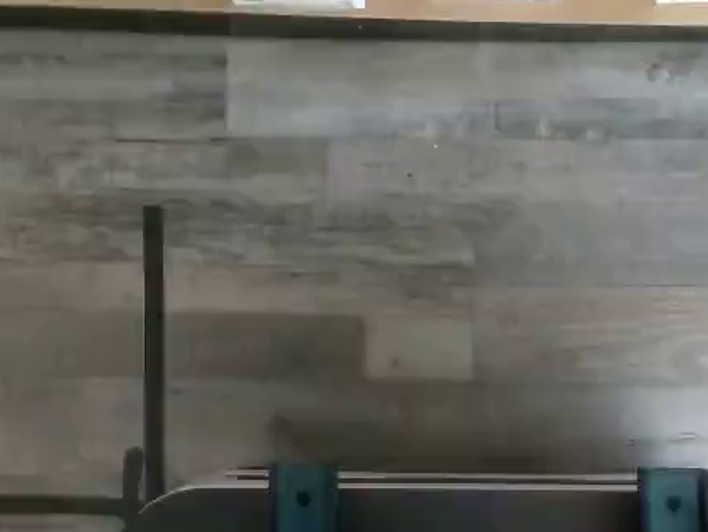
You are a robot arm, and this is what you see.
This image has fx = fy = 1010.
Prompt: Checking: how far is the point at 486,484 from my camera right now?
A. 66.2in B. 41.3in C. 25.8in D. 106.2in
Response: C

Prompt: Q: distance between the point at 330,54 and the point at 162,342?
A. 12.9in B. 8.1in
Response: A

Prompt: What distance is the point at 671,137 from the camera at?
A. 8.3in B. 38.8in C. 83.9in D. 18.0in
Response: B

Prompt: Need depth of the point at 330,54 from the camera.
A. 40.1in B. 25.3in
Response: A

Prompt: camera to the point at 621,443 distance pls
A. 21.8in B. 37.9in C. 12.5in D. 65.9in
Response: B

Prompt: From this vantage point, how far off is the point at 160,438?
A. 58.0in B. 39.3in
Response: B

Prompt: If I'm looking through this camera, how far away is the point at 162,342?
A. 39.7in B. 80.0in C. 161.2in
Response: A

Prompt: i need the depth for the point at 323,243
A. 159.3in B. 39.5in C. 79.3in
Response: B

